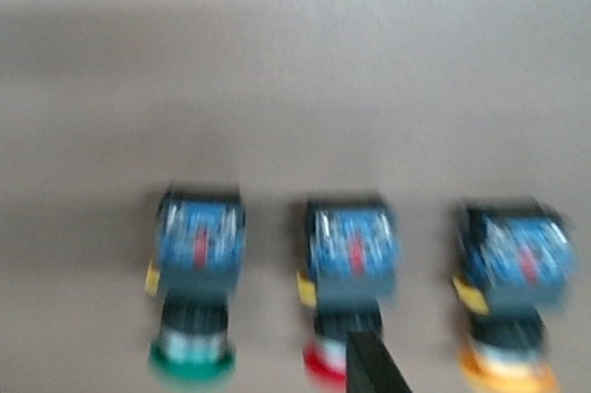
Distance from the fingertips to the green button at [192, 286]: 2.9 in.
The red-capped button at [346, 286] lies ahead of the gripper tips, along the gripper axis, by 2.8 in.
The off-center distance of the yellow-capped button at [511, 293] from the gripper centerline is 5.2 in right.
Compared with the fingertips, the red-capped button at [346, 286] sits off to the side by 2.6 in right.
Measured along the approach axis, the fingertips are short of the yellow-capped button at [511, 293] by 2.8 in.
